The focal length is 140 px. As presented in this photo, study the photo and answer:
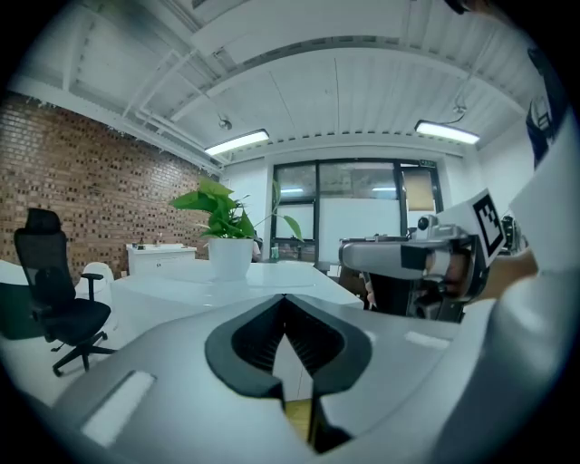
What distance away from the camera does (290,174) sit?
2811mm

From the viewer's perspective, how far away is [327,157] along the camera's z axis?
252.7 cm

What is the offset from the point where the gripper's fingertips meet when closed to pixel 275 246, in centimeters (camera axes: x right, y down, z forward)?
(-21.9, 28.2, 268.4)

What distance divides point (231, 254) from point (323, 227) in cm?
251.3

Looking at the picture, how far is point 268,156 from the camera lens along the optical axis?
2639 millimetres

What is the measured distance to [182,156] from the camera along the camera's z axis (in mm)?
2024

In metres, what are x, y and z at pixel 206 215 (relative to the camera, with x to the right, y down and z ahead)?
(-1.740, -0.316, 2.739)

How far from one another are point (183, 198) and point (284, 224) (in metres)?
2.607

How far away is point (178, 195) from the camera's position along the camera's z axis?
212.0cm

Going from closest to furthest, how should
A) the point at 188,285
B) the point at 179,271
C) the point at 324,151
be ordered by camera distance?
the point at 188,285 → the point at 179,271 → the point at 324,151

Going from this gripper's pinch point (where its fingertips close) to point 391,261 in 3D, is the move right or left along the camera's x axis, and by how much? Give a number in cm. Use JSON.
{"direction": "right", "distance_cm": 8.4}

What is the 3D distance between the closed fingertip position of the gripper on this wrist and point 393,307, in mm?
124

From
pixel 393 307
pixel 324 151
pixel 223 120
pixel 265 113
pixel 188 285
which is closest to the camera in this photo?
pixel 393 307

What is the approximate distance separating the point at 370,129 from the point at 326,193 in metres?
1.450

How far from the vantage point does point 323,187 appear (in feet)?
8.621

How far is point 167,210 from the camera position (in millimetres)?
1920

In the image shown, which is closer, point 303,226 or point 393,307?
point 393,307

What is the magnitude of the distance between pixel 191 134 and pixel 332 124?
254.0cm

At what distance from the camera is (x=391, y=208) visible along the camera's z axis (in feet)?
7.368

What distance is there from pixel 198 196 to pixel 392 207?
3.004 meters

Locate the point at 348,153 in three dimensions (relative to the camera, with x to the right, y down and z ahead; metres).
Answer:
(1.190, -1.460, 2.301)

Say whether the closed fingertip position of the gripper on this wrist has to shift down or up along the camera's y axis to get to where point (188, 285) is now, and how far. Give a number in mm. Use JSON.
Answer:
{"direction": "down", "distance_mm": 49}

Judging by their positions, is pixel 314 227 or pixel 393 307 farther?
pixel 314 227

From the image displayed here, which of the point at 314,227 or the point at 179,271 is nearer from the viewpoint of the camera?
the point at 179,271

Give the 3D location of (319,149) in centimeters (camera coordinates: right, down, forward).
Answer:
(62.8, -152.6, 234.0)

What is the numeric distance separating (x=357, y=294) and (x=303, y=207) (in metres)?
1.918

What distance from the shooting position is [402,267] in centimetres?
9.6
